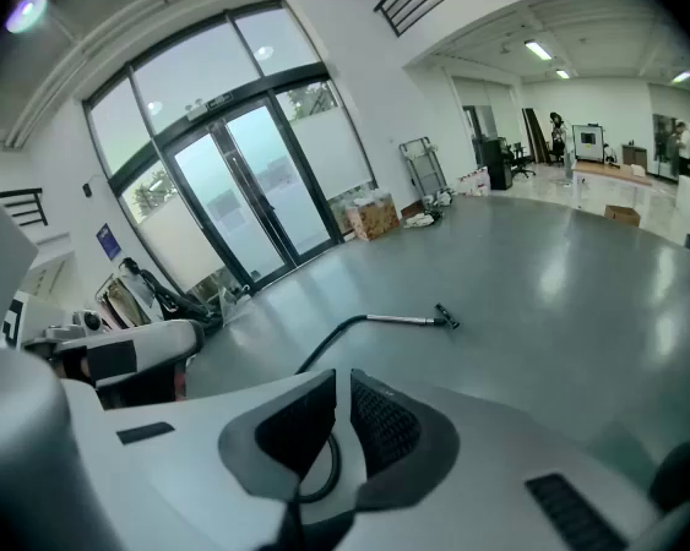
> Tell me the distance from the viewpoint to the surface at (257, 136).
The surface at (257, 136) sits about 1.95 m away.
> Which is the more faraway one, the surface at (353, 198) or the surface at (239, 157)?
The surface at (353, 198) lies farther out.
> How far does the surface at (461, 202) lie from the point of view of this shot?
About 2.52 m from the camera.
> How far would I have to move to get from the surface at (343, 287) to the surface at (239, 157) in a straight line?
Estimated: 2.10 m.
